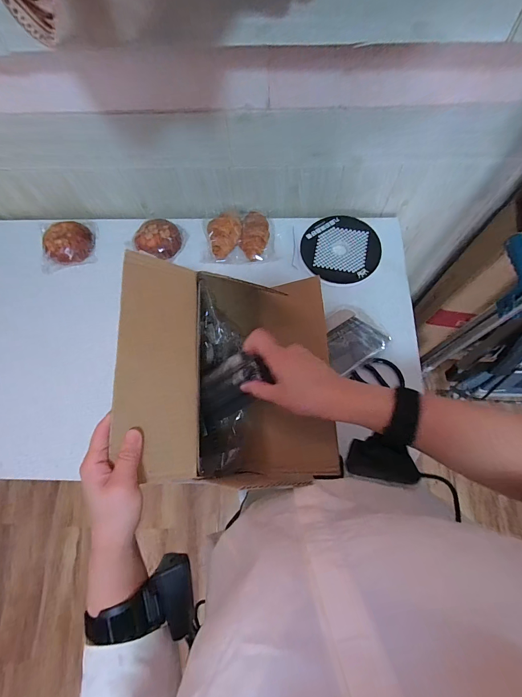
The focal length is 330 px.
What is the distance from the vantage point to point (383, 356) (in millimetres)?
655

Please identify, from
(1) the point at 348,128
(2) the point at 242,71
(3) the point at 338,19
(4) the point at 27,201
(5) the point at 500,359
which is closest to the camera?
(3) the point at 338,19

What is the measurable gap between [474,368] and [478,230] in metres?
0.443

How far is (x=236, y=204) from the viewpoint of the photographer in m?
0.763

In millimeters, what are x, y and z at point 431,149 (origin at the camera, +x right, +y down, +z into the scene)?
(325, -378, 619)

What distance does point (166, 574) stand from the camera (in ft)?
1.083

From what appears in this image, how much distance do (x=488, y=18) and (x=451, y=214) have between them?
1.381 ft

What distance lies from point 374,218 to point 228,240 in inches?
13.73

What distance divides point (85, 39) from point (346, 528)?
521 millimetres

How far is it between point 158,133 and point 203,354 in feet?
1.378

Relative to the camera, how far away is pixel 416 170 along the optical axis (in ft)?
2.185

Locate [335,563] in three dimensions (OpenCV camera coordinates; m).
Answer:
(0.050, 0.144, 0.218)

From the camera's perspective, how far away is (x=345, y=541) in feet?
0.766

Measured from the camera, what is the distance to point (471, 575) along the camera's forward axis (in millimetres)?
189

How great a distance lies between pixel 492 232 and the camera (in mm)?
772

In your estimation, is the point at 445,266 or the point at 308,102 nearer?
the point at 308,102

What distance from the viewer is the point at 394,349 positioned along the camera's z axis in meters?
0.704

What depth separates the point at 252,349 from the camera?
370mm

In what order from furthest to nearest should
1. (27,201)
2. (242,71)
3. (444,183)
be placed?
(27,201) > (444,183) > (242,71)

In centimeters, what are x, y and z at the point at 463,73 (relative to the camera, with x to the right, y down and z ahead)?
(30.3, -41.1, 48.7)

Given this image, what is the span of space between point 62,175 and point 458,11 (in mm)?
760

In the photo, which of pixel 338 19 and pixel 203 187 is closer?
pixel 338 19

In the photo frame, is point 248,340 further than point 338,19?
No
